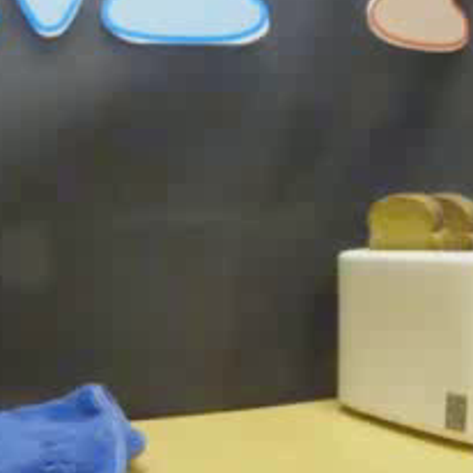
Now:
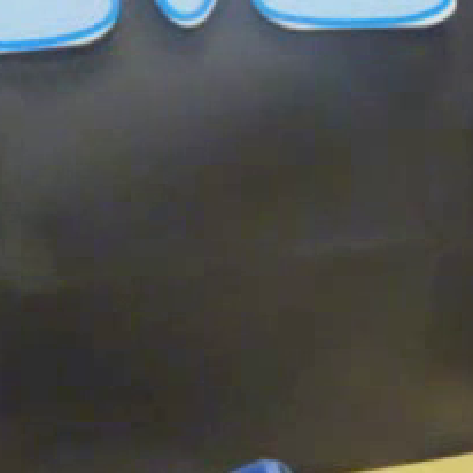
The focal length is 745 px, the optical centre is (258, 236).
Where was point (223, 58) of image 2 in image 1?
[76, 63]
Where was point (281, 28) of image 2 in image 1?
[123, 41]
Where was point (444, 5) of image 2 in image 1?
[258, 29]
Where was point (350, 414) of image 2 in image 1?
[168, 363]
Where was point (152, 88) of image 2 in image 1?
[17, 84]
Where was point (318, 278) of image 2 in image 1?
[142, 247]
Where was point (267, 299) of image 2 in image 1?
[99, 263]
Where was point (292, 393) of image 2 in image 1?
[121, 345]
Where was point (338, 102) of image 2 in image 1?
[167, 103]
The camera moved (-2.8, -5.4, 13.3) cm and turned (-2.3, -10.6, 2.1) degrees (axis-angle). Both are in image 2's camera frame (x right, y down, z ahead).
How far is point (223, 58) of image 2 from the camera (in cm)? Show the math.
Match in image 1: (76, 63)
Lens distortion: too large to triangulate
Depth by eye ≈ 58.3 cm
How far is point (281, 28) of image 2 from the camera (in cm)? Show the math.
Match in image 1: (123, 41)
Lens distortion: too large to triangulate
Depth by eye ≈ 59.0 cm
